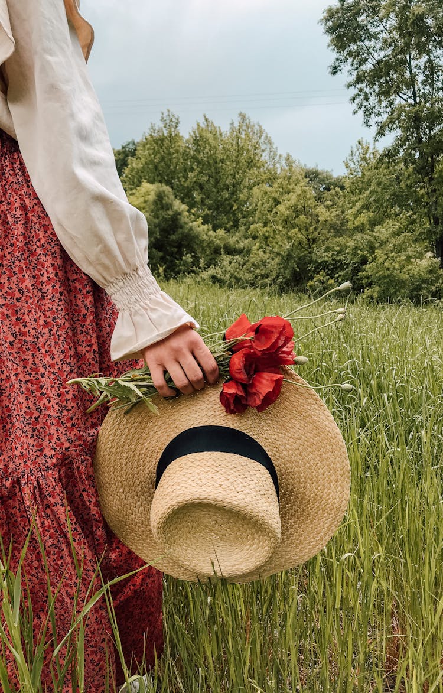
Would you say the hat brim at (x=275, y=432) is wider than 0.8 m? Yes or no?
=> no
Would you say the ruffled cuff at (x=143, y=314) is wider than 0.2 m? Yes or no?
=> no
Would you say the straw hat at (x=223, y=483) is wider than 0.54 m? Yes or no?
=> no
How much distance separates the camera from the hat brim at (x=275, y=432), in meters? Answer in a sentence.
=> The depth is 1.30 m.
Measure how far the straw hat at (x=223, y=483) and the ruffled cuff at (x=143, y=314) are from each other. [meters] Tell me briefly.
=> roughly 0.28 m
